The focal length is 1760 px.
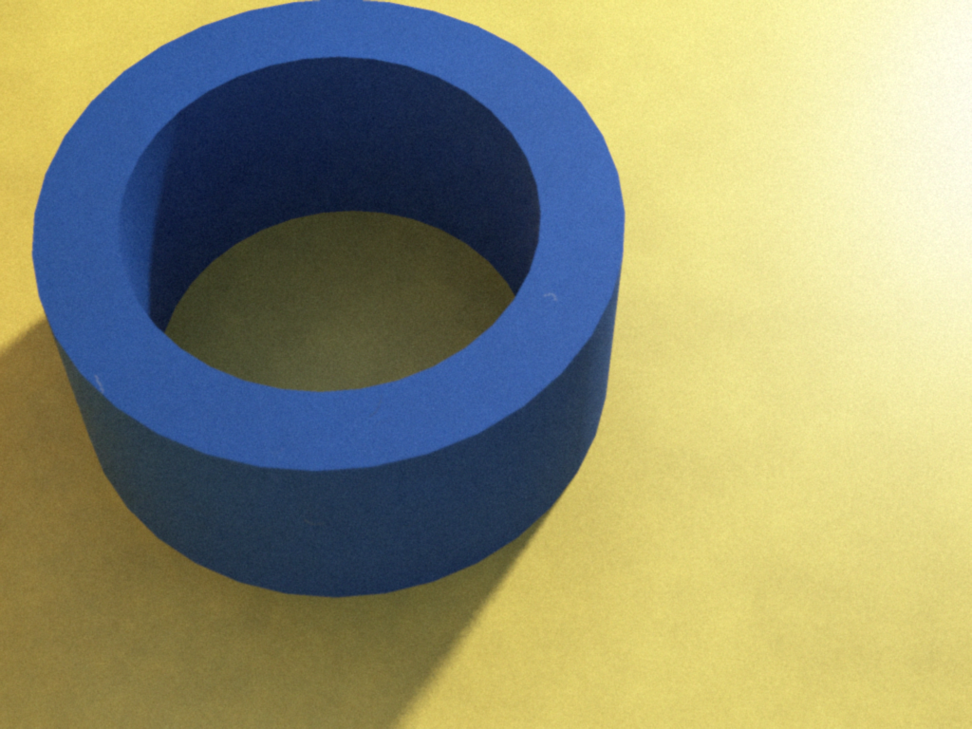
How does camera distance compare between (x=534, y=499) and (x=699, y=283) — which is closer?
(x=534, y=499)

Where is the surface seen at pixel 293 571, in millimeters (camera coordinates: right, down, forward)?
(-35, 38, 321)

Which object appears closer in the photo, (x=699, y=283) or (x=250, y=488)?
(x=250, y=488)

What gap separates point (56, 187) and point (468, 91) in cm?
7.8

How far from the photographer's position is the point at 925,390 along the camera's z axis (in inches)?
13.96

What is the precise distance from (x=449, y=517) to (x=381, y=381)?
0.167 ft

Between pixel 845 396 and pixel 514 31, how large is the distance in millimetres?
119

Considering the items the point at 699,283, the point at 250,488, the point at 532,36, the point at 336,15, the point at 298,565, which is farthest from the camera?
the point at 532,36

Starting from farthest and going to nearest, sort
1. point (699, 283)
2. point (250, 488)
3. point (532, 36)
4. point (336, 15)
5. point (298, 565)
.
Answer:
point (532, 36) → point (699, 283) → point (336, 15) → point (298, 565) → point (250, 488)

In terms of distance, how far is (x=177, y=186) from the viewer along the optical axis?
34.3 centimetres

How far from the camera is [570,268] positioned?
0.311 m

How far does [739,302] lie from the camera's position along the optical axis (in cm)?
36.6

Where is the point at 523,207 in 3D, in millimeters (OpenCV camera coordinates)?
(7, -30, 338)

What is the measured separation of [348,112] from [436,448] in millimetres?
90

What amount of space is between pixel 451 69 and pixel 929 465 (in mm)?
121

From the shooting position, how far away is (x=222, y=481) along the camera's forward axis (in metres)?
0.297

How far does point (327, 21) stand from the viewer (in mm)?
343

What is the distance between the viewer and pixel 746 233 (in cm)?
37.6

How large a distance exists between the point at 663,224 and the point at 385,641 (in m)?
0.112

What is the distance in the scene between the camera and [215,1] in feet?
1.351

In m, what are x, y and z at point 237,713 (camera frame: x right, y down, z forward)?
(-0.045, 0.063, 0.316)

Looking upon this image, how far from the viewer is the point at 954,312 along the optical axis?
365 millimetres
